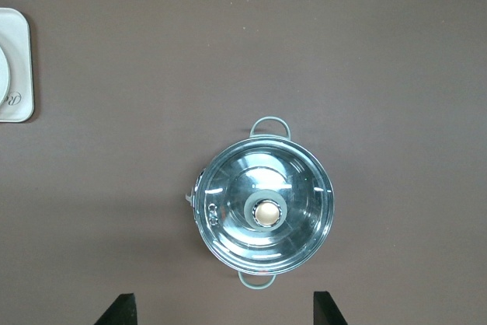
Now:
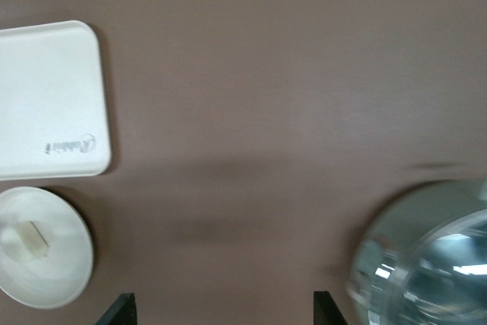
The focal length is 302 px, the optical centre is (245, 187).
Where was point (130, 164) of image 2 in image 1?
[48, 117]
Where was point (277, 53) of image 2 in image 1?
[155, 51]
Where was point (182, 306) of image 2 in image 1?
[81, 224]
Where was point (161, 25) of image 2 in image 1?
[78, 23]
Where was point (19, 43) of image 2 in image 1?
out of view
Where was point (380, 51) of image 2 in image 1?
[218, 58]
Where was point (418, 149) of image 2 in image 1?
[240, 120]
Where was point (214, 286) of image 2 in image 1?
[106, 208]
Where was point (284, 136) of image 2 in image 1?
[158, 105]
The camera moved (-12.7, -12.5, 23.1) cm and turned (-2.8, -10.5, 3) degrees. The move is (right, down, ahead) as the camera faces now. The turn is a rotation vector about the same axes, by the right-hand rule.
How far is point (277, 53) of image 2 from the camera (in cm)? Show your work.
Same point in image 1: (155, 51)
Lens distortion: small
Without the rotation = (155, 51) rotated by (2.8, 10.5, -3) degrees = (204, 42)
Disparity in x = 204 - 277 = -73 px
Pixels from centre = 204 - 245 = -41 px
Depth = (focal length * move right - pixels from centre * move ahead) / disparity = (302 * (-12.7) - (-41) * 23.1) / (-73) = (-3835.4 - (-947.1)) / (-73) = -2888.3 / (-73) = 39.6 cm
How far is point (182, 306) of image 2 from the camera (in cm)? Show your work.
Same point in image 1: (81, 224)
Lens distortion: small
Without the rotation = (81, 224) rotated by (2.8, 10.5, -3) degrees = (149, 213)
Disparity in y = 213 - 306 = -93 px
Pixels from centre = 213 - 187 = 26 px
Depth = (focal length * move down - pixels from centre * move ahead) / disparity = (302 * (-12.5) - 26 * 23.1) / (-93) = (-3775 - 600.6) / (-93) = -4375.6 / (-93) = 47.0 cm
